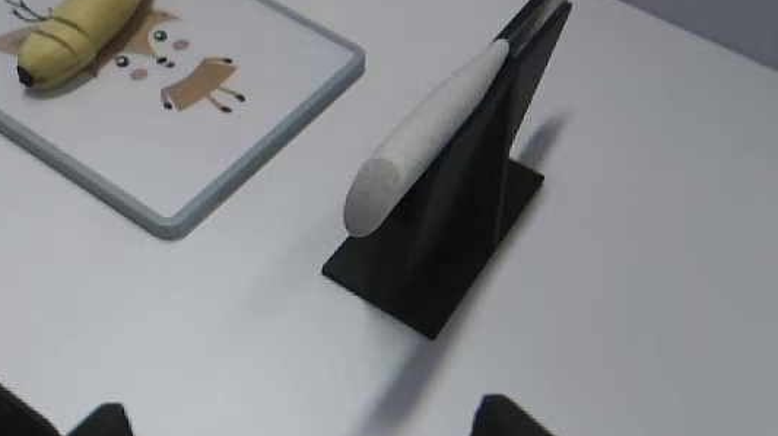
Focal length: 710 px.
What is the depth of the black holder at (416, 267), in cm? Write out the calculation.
Physical span ≈ 17.3 cm
Edge pixels: (377, 306), (549, 58)
Apparent span = √((549 - 377)² + (306 - 58)²) = 302 px
Distance from the camera = focal length · physical span / apparent span = 710 · 17.3 / 302 = 40.7 cm
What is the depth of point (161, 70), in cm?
49.4
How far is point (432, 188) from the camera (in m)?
0.328
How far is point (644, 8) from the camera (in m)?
0.600
